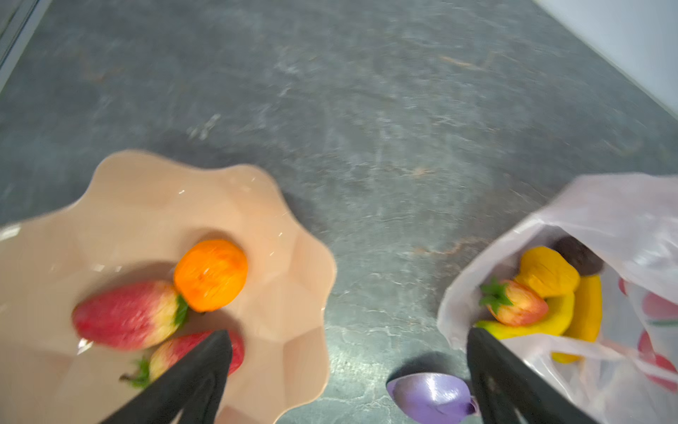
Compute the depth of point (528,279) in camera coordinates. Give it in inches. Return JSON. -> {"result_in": 13.1}
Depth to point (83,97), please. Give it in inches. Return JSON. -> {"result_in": 9.0}
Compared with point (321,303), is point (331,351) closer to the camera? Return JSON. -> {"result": false}
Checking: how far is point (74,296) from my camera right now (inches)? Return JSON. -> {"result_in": 7.3}
